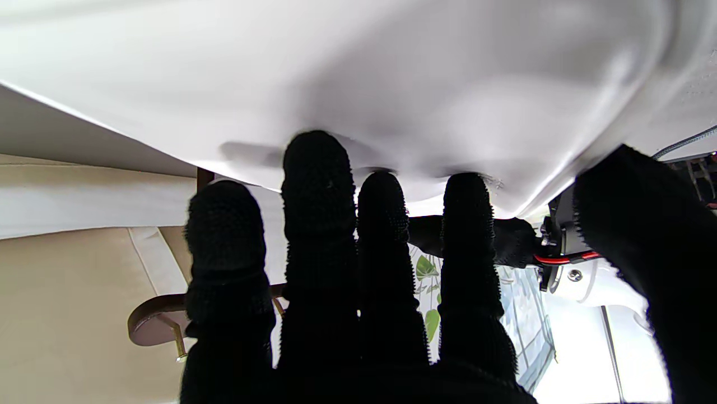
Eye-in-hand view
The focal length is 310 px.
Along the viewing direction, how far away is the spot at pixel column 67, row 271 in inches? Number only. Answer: 13.4
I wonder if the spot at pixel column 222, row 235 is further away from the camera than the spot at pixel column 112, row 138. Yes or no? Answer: no
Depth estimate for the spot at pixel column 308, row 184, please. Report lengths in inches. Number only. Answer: 2.9
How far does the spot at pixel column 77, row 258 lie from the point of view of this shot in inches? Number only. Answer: 13.8
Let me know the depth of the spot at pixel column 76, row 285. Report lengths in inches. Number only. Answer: 13.4
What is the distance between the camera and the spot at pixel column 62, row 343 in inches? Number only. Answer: 12.3
